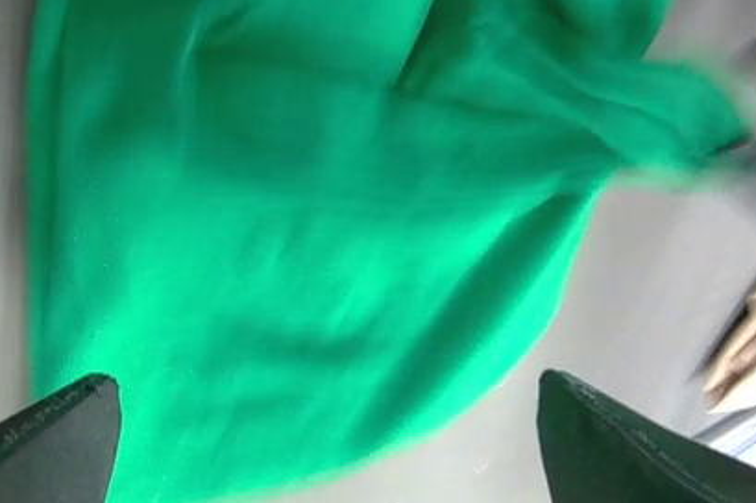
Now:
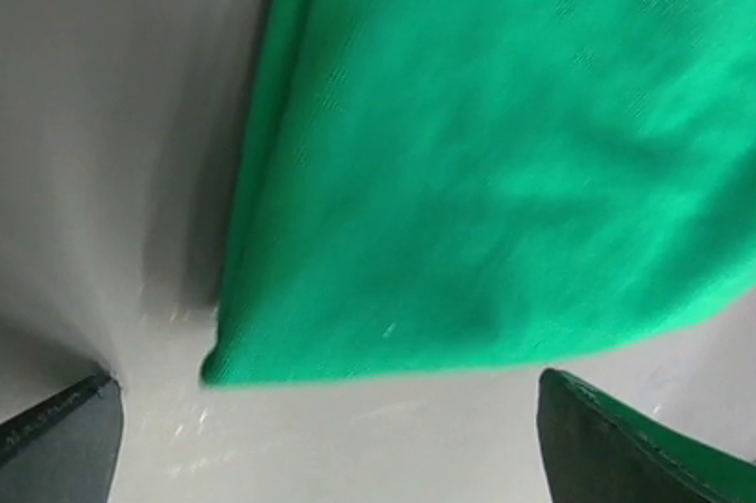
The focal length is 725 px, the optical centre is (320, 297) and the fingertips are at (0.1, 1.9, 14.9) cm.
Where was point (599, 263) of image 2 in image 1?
[314, 425]
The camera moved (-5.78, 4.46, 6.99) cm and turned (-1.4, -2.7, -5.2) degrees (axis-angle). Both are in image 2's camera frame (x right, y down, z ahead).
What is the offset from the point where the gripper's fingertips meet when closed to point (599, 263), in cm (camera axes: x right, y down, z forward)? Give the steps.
Same point in image 1: (314, 425)
Lens distortion: small
Corrected for the turn = (314, 425) rotated by (1.4, 2.7, 5.2) degrees = (337, 407)
Disparity in x = 337 − 599 = -262 px
Pixels from centre = 337 − 320 = 17 px
Depth = (focal length × move right − pixels from centre × move ahead) ÷ disparity = (725 × (-5.78) − 17 × 6.99) ÷ (-262) = (-4190.5 − 118.83) ÷ (-262) = -4309.33 ÷ (-262) = 16.4 cm
Right of the camera = (x − centre x) × depth ÷ focal length = (599 − 320) × 16.4 ÷ 725 = 6.3 cm
Down from the camera = (y − centre y) × depth ÷ focal length = (263 − 297) × 16.4 ÷ 725 = -0.8 cm
Offset = (right, down, depth) − fingertips = (6.3, -0.8, 16.4) − (0.1, 1.9, 14.9) = (6.2, -2.7, 1.5) cm
If I closed now, would that point be between the fingertips? no
